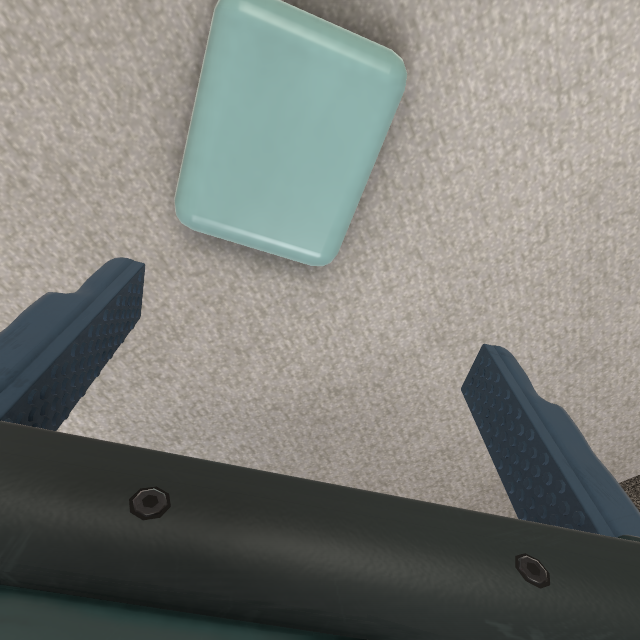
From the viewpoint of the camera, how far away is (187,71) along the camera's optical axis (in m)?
0.217

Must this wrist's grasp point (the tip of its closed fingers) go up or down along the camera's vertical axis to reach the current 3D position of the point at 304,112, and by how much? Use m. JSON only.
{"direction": "up", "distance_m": 0.096}

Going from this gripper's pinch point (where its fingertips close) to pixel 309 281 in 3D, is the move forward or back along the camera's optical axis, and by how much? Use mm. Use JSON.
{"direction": "forward", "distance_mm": 126}

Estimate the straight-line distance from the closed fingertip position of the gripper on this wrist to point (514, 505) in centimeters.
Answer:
7.6

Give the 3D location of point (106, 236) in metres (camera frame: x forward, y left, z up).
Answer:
(0.254, 0.117, 0.046)

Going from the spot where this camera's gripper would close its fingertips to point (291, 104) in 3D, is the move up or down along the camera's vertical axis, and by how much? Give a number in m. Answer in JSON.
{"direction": "up", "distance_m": 0.098}

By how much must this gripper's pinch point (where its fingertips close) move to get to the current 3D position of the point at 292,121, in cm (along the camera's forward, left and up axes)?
(5.5, 1.0, 9.2)

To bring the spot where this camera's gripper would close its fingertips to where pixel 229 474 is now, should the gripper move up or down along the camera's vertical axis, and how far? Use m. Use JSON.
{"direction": "down", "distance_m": 0.018}

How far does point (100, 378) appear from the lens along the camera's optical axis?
303mm

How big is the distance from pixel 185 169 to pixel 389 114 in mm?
99

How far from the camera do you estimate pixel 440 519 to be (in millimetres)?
65

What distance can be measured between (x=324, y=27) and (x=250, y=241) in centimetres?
10.0

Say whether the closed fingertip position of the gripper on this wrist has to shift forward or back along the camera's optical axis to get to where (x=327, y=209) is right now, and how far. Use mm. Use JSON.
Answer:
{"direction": "forward", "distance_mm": 77}

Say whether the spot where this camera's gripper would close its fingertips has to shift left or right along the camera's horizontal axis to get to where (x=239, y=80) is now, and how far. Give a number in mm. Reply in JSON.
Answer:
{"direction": "left", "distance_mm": 33}

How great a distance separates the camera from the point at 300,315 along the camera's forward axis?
0.290 m

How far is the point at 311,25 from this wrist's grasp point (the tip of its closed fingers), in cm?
13.2

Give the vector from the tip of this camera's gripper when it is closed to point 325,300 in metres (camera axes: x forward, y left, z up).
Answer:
(0.134, -0.005, 0.015)

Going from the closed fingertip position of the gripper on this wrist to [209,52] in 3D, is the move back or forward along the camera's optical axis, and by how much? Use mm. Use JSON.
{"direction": "forward", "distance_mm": 43}

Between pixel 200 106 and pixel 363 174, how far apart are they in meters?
0.080

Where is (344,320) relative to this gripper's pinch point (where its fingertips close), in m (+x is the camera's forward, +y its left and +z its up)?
(0.142, -0.017, 0.003)
